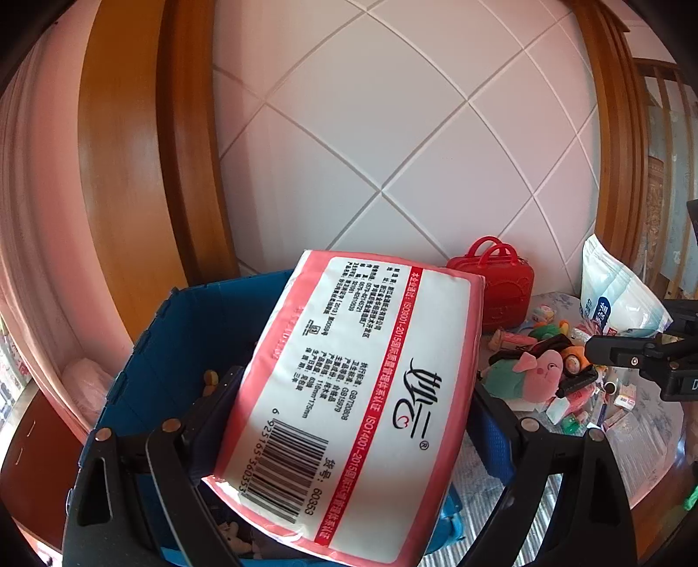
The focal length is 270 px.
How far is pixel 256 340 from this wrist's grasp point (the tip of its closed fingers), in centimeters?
56.5

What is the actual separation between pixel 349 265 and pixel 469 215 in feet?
2.661

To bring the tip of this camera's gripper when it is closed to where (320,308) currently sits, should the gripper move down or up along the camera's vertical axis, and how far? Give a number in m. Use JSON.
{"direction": "up", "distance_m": 0.030}

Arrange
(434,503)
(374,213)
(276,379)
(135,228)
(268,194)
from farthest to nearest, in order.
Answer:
(374,213), (268,194), (135,228), (276,379), (434,503)

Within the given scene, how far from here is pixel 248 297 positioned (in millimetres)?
598

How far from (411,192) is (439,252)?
0.221m

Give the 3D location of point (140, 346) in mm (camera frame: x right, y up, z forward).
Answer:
(-357, -90, 355)

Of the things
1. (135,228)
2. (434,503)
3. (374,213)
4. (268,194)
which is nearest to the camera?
(434,503)

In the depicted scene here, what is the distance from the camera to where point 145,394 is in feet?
1.051

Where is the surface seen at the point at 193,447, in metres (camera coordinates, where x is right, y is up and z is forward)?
(-0.046, -0.046, 0.061)

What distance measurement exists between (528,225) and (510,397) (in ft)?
2.247

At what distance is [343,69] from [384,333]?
0.762 meters

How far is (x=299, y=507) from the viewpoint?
0.210 feet

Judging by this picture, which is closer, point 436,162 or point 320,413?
point 320,413

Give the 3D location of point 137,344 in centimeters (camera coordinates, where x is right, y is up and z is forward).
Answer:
(-36.2, -8.6, 35.1)

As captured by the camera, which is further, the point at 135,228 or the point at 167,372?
the point at 135,228

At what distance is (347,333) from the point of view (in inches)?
3.80

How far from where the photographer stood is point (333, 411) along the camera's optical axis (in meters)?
0.081

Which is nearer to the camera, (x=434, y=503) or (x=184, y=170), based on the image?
(x=434, y=503)

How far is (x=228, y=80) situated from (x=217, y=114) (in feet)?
0.350

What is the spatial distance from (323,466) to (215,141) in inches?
27.97

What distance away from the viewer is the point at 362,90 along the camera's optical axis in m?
0.571

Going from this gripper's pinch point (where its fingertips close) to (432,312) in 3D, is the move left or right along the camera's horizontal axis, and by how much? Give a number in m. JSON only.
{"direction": "right", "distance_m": 0.032}

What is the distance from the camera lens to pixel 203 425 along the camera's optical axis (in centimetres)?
7.0

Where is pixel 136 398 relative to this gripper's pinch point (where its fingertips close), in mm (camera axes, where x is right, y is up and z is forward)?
(-327, -126, 164)

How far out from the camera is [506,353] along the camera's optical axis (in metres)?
0.521

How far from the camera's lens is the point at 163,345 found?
42.2cm
